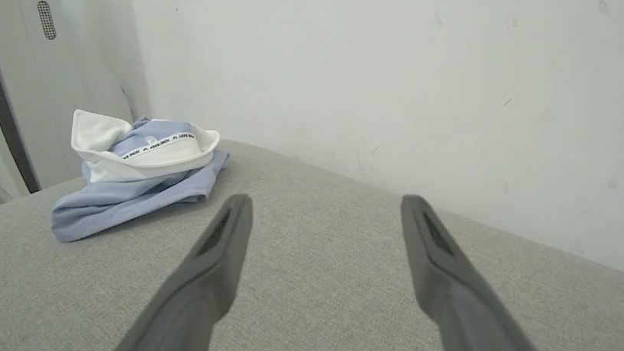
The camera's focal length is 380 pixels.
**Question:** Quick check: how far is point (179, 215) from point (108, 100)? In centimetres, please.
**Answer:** about 82.9 cm

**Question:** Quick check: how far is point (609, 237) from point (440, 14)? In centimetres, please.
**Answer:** about 38.4 cm

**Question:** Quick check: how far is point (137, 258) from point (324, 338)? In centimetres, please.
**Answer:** about 20.2 cm

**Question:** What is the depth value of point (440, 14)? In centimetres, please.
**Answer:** about 52.9 cm

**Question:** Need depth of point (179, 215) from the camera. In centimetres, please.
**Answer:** about 42.8 cm

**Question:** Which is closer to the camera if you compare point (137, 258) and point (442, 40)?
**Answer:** point (137, 258)

